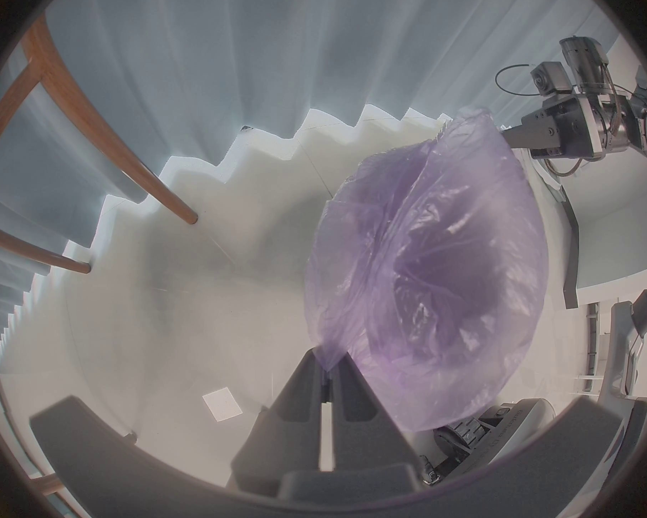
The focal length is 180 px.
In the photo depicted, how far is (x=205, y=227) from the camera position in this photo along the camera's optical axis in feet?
1.189

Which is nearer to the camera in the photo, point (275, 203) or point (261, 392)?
point (261, 392)

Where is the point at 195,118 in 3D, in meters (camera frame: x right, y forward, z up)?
(-0.230, 0.237, 0.250)

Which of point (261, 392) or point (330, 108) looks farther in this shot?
point (330, 108)

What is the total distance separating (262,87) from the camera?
27.6 centimetres

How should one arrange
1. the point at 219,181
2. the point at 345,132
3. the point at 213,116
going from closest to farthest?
the point at 213,116, the point at 219,181, the point at 345,132

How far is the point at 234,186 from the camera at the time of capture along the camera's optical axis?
39.5 cm

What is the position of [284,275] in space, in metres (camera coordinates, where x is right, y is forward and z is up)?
(-0.077, 0.366, -0.033)

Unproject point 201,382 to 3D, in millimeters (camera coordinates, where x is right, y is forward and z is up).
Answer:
(-242, 286, -250)

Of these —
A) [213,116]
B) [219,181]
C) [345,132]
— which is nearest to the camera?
[213,116]

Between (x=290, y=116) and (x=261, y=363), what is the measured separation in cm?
51.7

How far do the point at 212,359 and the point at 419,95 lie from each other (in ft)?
3.228

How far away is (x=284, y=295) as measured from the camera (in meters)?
0.356

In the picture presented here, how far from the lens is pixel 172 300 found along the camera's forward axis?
12.42 inches

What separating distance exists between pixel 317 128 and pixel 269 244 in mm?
384

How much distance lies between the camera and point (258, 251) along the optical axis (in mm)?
369

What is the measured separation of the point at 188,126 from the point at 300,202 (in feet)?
0.944

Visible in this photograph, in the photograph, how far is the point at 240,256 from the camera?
14.19 inches

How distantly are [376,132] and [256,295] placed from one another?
23.34 inches

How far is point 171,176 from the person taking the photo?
37.2cm

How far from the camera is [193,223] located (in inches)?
13.97

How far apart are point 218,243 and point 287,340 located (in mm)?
245

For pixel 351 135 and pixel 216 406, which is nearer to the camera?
pixel 216 406
